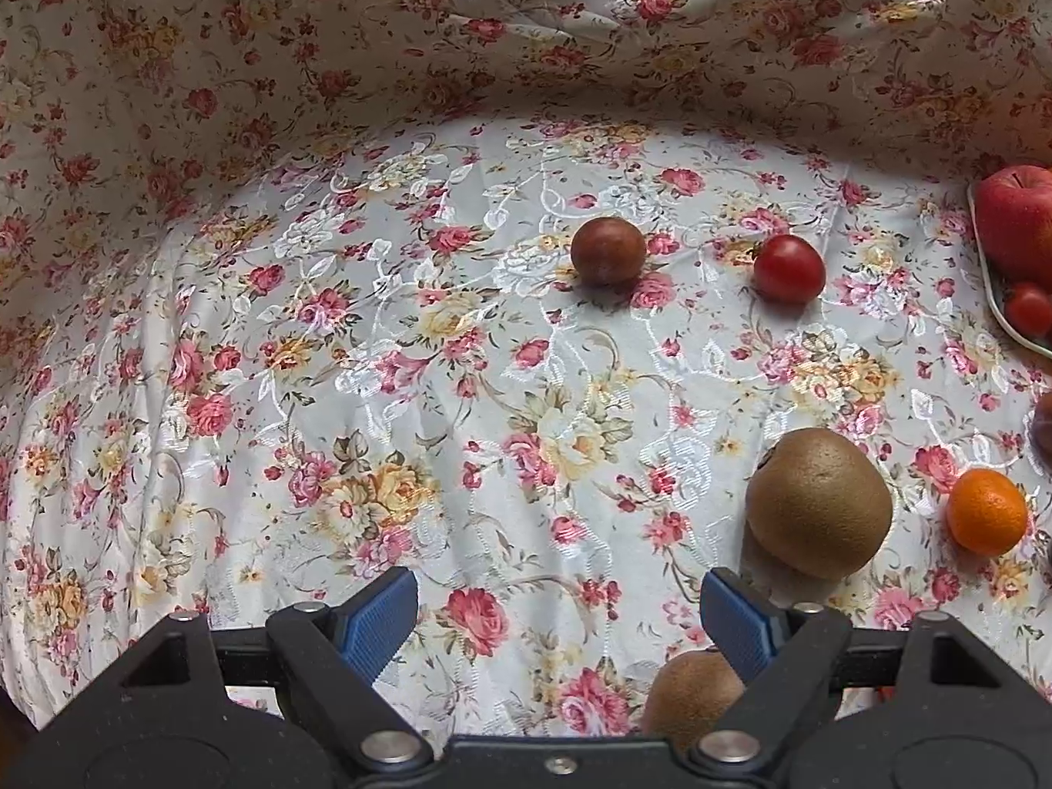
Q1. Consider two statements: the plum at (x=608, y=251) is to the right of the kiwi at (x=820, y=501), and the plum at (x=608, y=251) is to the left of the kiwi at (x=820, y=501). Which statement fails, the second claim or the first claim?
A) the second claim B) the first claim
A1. B

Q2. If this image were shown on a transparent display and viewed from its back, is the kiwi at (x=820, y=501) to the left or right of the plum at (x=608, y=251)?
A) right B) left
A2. B

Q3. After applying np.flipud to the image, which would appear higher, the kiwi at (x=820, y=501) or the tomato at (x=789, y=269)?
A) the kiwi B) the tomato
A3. A

